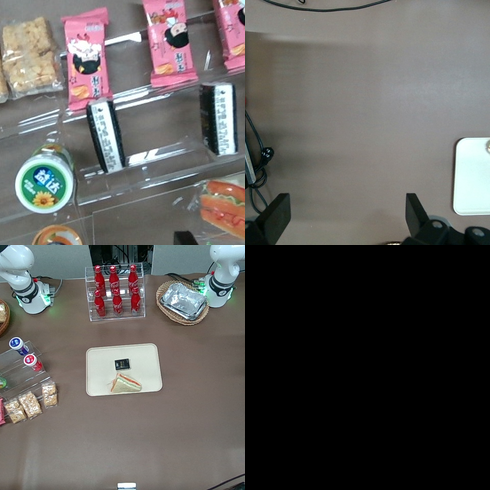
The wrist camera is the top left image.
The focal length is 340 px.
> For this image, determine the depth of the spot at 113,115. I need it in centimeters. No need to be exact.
Around 35 cm
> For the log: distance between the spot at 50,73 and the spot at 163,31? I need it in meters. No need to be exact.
Around 0.15 m
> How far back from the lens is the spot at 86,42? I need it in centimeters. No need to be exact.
Around 41 cm
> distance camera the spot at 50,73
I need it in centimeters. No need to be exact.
Around 42 cm
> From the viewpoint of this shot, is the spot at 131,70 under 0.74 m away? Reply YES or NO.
YES
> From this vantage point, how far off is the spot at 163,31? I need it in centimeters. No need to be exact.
Around 42 cm
